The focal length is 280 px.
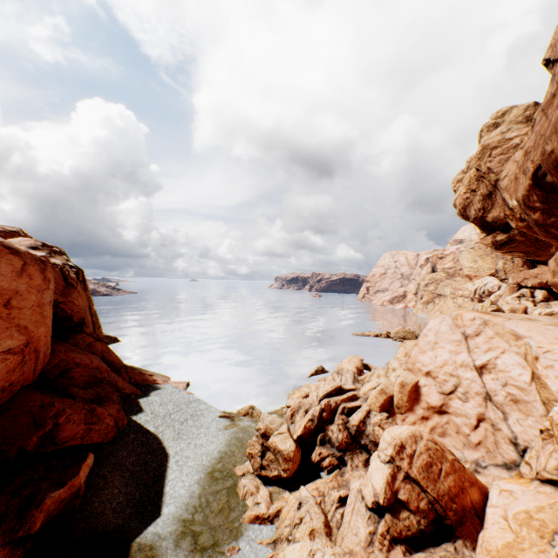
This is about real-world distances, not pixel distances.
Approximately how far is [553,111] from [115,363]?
35199 millimetres

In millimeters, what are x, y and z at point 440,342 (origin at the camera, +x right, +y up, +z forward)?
(9239, -3611, 15938)

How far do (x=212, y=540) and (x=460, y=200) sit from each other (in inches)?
1951

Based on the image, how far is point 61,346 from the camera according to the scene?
2202 cm

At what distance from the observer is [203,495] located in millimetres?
14547

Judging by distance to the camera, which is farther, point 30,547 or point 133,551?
point 133,551

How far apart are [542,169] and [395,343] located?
4884cm

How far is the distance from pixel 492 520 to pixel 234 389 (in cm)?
2464

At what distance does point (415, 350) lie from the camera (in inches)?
667

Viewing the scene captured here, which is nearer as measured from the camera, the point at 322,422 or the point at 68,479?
the point at 68,479

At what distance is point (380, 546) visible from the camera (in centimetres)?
991

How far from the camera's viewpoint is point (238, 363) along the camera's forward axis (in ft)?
131

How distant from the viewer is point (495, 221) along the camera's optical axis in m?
38.5

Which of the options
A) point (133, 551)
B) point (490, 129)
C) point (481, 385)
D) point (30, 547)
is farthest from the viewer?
point (490, 129)

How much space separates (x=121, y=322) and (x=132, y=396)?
5229 centimetres

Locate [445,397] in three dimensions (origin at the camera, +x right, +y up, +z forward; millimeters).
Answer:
(9070, -6418, 15156)

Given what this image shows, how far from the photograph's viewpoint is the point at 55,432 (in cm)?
1525

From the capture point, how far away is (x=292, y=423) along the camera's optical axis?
860 inches

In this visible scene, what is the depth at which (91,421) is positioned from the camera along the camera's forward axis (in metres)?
17.1

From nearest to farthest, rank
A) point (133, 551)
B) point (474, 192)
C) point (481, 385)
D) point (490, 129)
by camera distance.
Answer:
1. point (133, 551)
2. point (481, 385)
3. point (474, 192)
4. point (490, 129)

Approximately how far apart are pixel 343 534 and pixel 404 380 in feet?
27.2

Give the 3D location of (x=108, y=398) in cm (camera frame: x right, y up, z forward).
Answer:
(-1190, -831, 1948)

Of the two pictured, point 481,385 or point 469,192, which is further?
point 469,192
